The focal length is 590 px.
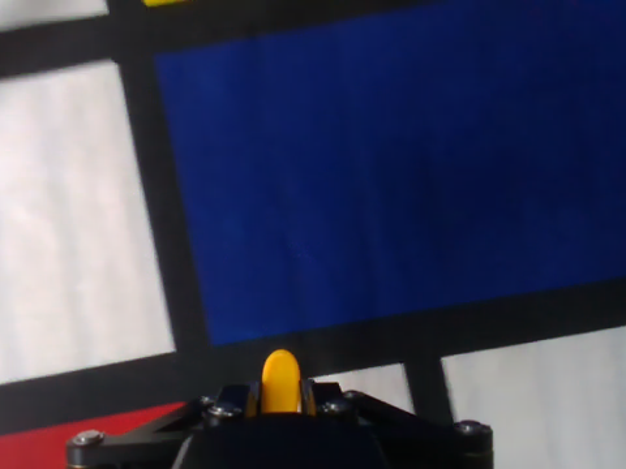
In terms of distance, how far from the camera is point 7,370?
31.0cm

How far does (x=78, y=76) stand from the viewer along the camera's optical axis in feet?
1.031

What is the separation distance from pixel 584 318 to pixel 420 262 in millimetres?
88

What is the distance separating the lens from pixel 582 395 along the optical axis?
311 millimetres

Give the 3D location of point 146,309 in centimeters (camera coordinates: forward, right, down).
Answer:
(31.2, -8.9, 4.0)

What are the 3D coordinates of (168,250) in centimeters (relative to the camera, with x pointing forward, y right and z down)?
(31.2, -7.7, 0.9)

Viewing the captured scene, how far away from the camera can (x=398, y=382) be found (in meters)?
0.310

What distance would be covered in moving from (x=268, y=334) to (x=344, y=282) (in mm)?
49

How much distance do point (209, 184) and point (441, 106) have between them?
13.0 cm

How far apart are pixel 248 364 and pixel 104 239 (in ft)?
0.334

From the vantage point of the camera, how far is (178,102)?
0.314m

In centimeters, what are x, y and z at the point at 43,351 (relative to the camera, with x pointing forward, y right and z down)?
(31.1, -14.4, 6.2)

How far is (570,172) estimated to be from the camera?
0.314m

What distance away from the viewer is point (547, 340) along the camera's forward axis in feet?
1.022

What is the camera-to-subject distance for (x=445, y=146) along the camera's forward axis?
314mm

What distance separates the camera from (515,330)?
31.2 cm

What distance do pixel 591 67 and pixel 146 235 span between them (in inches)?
9.89

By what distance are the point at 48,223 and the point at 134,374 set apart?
0.093m
